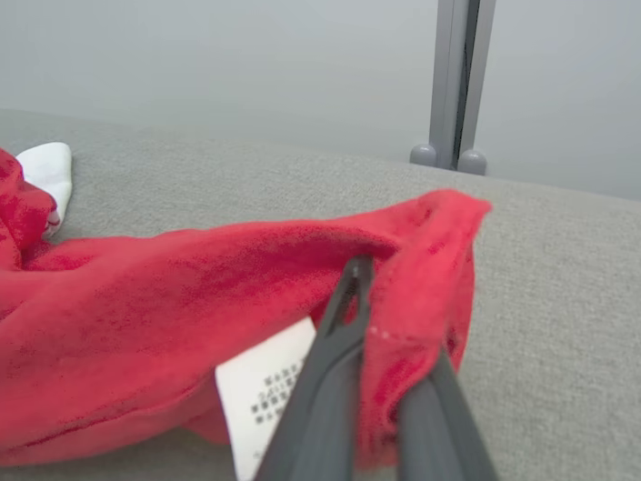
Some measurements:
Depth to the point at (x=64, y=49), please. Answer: 80.5 centimetres
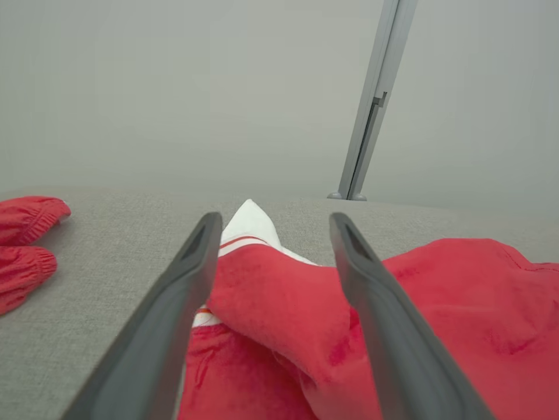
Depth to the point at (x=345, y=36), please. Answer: 56.4 centimetres
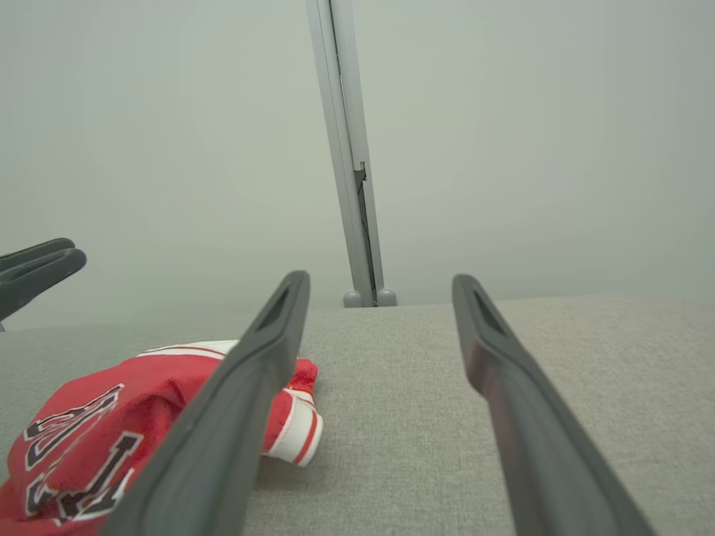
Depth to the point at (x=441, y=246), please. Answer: 67.5 centimetres
